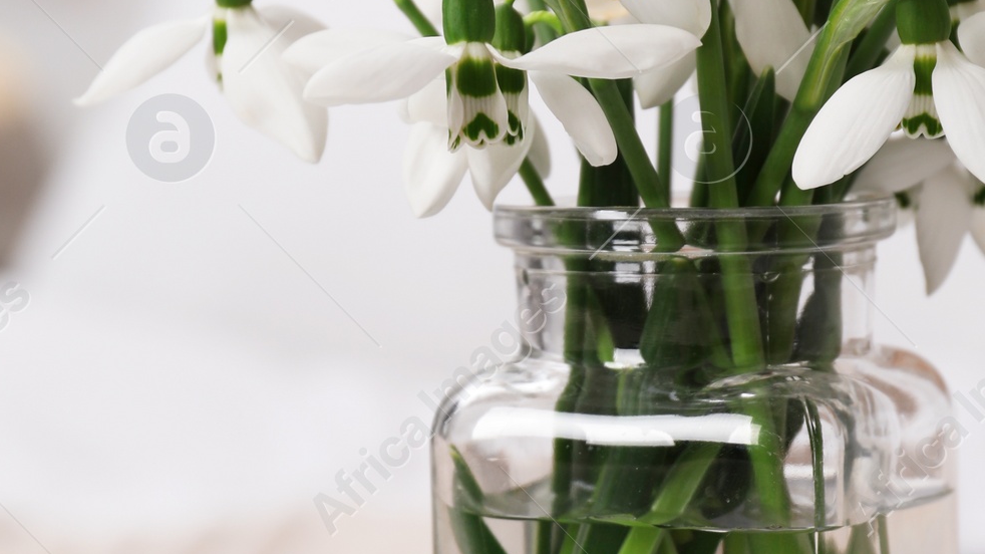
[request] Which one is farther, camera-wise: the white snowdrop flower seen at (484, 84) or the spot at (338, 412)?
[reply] the spot at (338, 412)
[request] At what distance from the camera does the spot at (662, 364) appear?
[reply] 44.7 centimetres
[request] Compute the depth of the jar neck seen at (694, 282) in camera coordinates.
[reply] 44.6 centimetres
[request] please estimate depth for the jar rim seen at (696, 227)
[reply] 44.4 centimetres
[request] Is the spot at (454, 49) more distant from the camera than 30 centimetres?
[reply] yes
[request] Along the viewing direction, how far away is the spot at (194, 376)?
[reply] 106.6 centimetres
